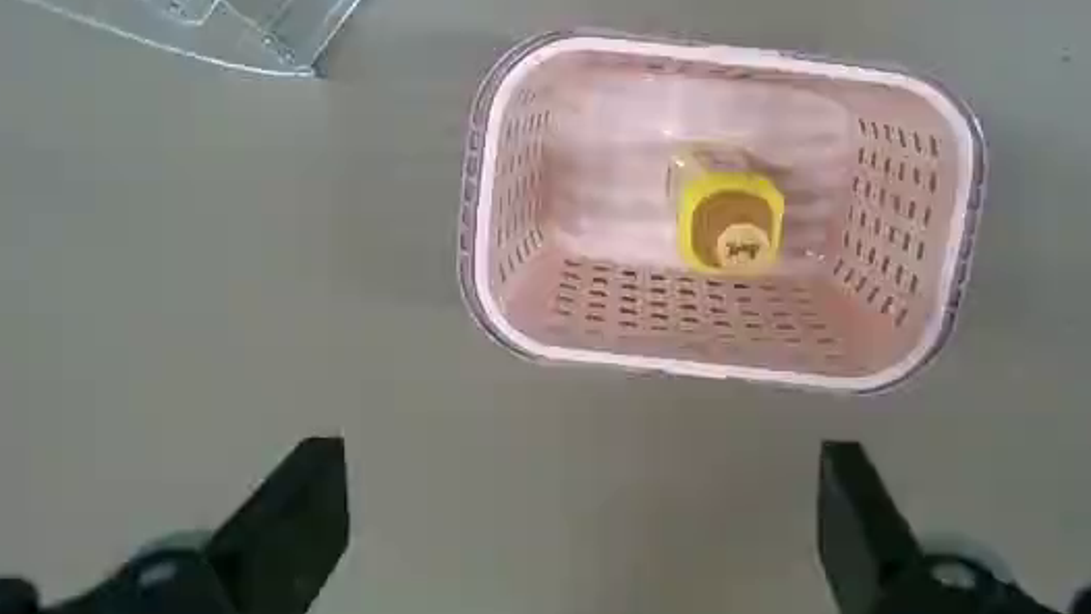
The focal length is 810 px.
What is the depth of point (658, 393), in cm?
67.3
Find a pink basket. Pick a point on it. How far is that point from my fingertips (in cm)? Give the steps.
Where the fingertips would meet: at (587, 453), depth ~ 15.6 cm
Pink basket: at (573, 274), depth ~ 60.6 cm
Ahead = object depth - fingertip depth = 60.6 - 15.6 = 45.0 cm
Right of the fingertips ~ -3.4 cm
Down from the fingertips ~ 1.2 cm
Straight-line distance = sqrt(ahead**2 + right**2 + down**2) = sqrt(45.0**2 + (-3.4)**2 + 1.2**2) = 45.1 cm
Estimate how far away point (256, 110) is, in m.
0.630
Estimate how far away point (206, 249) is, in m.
0.649
